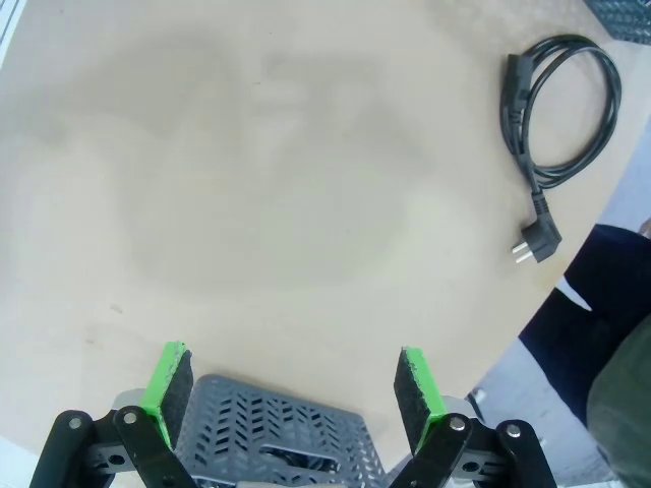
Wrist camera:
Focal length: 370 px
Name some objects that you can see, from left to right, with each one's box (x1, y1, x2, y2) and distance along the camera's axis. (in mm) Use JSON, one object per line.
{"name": "gray plastic basket", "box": [176, 375, 386, 488], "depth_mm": 287}
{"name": "black power cable", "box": [499, 35, 622, 262], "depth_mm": 238}

